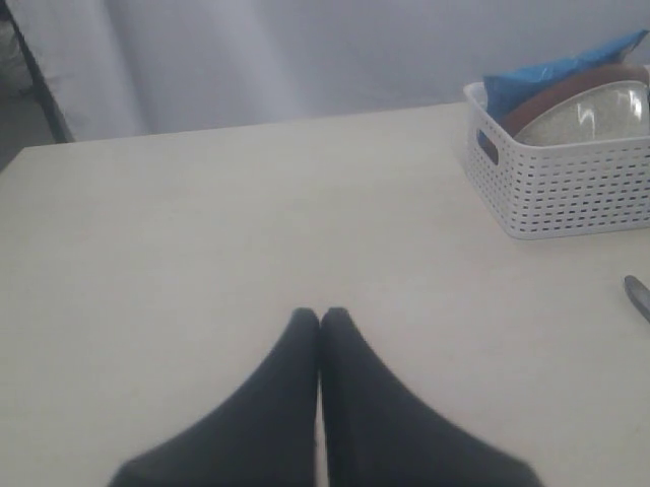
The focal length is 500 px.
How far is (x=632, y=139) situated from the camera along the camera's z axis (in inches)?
14.98

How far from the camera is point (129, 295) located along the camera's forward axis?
1.345 ft

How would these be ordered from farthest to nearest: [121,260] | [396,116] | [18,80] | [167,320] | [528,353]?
[18,80], [396,116], [121,260], [167,320], [528,353]

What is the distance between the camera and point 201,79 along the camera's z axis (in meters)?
0.842

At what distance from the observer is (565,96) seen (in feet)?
1.349

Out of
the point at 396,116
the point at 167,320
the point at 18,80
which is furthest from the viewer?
the point at 18,80

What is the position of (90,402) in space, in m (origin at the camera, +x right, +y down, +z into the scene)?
(-0.150, 0.117, 0.327)

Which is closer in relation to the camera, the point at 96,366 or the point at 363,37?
the point at 96,366

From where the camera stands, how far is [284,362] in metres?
0.088

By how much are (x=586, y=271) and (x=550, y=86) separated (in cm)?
15.6

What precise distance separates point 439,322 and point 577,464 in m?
0.119

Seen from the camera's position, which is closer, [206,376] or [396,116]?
[206,376]

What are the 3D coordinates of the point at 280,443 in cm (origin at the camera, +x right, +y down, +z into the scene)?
(-0.5, 2.7, 6.1)

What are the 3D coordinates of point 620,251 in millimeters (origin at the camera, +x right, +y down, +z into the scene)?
(241, 24, 410)

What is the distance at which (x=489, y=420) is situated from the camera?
295 mm

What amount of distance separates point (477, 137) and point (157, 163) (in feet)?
1.212

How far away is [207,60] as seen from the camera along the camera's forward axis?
32.63 inches

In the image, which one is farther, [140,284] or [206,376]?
[140,284]

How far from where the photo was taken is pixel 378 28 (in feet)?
2.846

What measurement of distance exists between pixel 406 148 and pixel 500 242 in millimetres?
197

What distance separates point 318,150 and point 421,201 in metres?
0.165

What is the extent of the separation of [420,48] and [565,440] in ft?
2.472

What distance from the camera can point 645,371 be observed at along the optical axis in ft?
1.031
